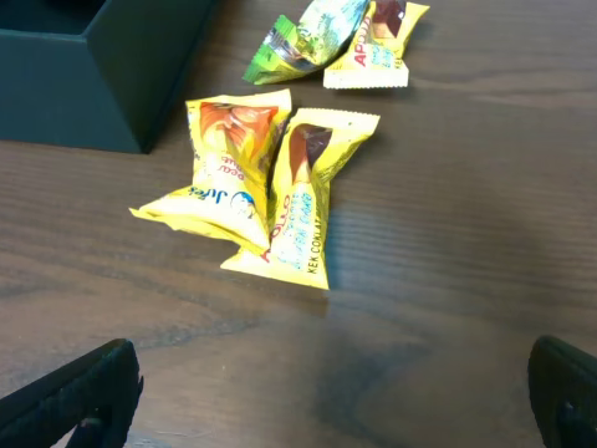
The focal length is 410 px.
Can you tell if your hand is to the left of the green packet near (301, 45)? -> no
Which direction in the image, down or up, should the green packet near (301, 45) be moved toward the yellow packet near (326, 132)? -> down
